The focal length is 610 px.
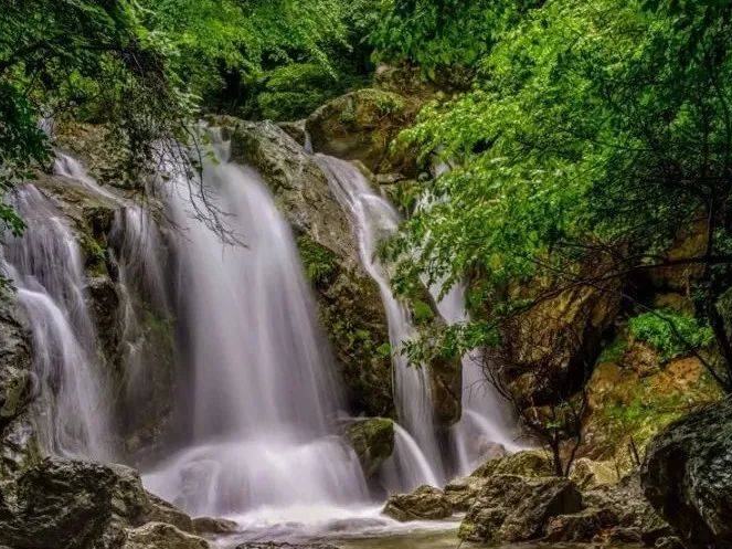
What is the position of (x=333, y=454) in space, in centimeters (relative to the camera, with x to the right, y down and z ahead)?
(-54, 305, 1037)

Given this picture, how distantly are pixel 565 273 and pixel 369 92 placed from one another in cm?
1609

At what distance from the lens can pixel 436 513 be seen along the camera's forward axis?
26.7 feet

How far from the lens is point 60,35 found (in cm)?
378

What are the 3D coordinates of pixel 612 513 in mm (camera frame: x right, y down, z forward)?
(2376, 2301, 5875)

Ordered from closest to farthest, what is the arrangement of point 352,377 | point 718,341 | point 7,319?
point 718,341, point 7,319, point 352,377

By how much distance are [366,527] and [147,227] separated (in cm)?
710

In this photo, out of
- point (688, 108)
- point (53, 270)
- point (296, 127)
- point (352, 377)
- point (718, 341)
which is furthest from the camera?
point (296, 127)

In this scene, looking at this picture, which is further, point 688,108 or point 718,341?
point 718,341

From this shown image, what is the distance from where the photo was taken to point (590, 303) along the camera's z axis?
40.8 ft

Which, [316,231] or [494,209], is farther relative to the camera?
[316,231]

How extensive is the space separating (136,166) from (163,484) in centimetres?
625

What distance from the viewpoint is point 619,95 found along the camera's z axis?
3.56m

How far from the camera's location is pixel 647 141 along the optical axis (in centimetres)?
353

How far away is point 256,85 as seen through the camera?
2350 centimetres

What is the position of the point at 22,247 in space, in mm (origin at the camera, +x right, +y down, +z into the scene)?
(-5305, -410, 9499)

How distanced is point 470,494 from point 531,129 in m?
5.54

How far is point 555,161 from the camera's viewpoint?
4677 millimetres

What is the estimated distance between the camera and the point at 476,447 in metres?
12.5

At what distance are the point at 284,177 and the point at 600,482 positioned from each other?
979 cm

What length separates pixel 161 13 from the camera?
8.54 metres

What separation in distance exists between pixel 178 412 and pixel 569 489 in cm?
725

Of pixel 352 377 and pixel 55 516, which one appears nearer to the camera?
pixel 55 516
